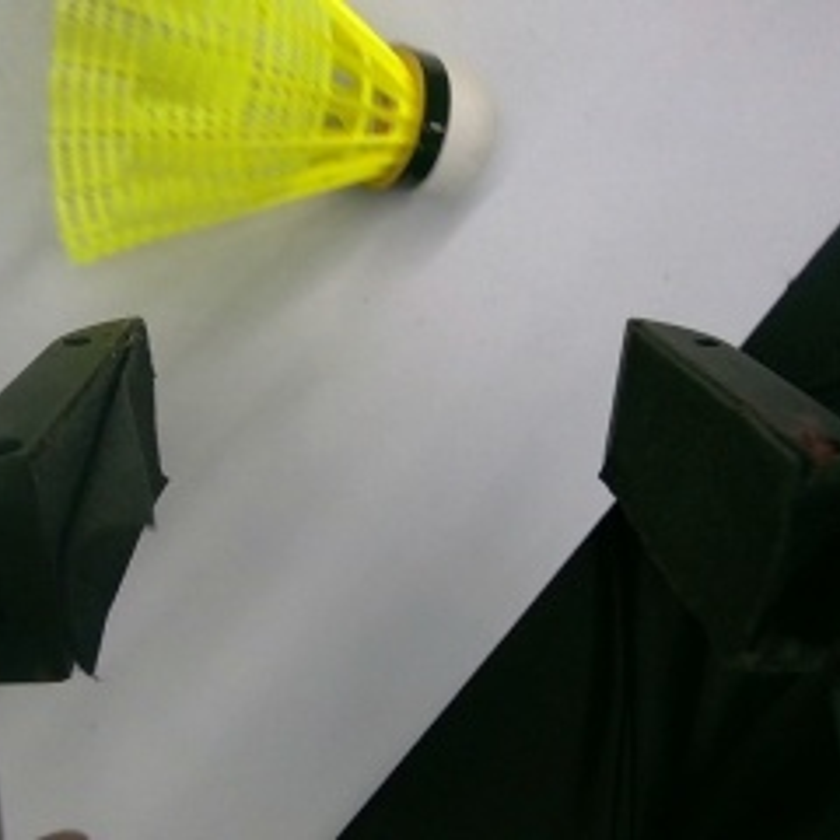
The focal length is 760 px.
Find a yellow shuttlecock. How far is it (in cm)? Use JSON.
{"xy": [239, 106], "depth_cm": 13.9}
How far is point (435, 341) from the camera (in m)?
0.170
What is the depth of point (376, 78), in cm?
13.7
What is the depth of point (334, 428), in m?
0.167
